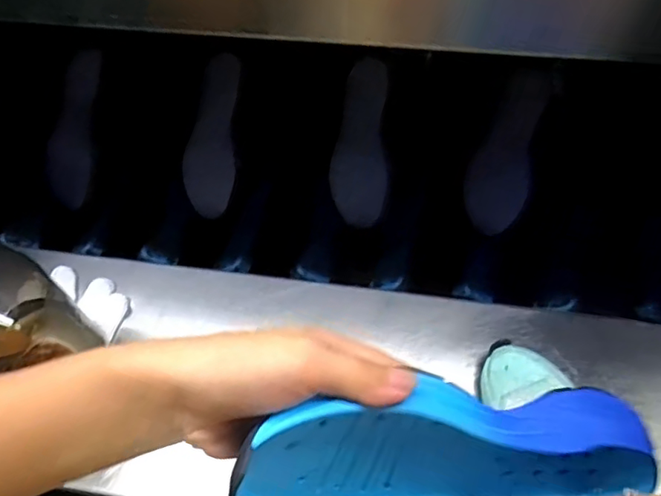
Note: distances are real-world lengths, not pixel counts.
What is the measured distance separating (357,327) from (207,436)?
1.036 feet

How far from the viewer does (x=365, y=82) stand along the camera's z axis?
70.0 cm

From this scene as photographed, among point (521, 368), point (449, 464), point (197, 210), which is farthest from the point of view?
point (197, 210)

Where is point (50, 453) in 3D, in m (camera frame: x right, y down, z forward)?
(-0.122, 0.090, 0.241)

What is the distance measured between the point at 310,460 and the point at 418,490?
7.7 cm

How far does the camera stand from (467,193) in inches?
25.44

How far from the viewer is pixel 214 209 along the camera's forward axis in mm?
700

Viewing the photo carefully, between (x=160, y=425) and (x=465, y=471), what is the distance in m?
0.170

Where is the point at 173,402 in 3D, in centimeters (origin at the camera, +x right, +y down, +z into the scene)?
(-6.8, 6.7, 23.9)

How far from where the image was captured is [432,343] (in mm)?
544

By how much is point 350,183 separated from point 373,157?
45 mm

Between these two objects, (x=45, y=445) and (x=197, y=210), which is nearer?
(x=45, y=445)

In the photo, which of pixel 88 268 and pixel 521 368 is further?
pixel 88 268

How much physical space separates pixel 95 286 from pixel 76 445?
14.81 inches

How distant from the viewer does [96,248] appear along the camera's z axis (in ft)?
2.214

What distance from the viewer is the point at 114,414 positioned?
0.239 m

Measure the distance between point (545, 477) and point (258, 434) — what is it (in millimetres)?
188

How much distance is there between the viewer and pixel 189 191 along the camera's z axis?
2.302ft

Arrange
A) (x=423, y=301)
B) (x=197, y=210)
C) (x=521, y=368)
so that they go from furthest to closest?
(x=197, y=210) → (x=423, y=301) → (x=521, y=368)

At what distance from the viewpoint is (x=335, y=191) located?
682mm

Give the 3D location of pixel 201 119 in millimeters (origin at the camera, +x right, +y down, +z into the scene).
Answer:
(-167, -167, 717)

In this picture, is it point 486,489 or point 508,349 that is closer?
point 486,489

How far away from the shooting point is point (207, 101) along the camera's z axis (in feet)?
2.369
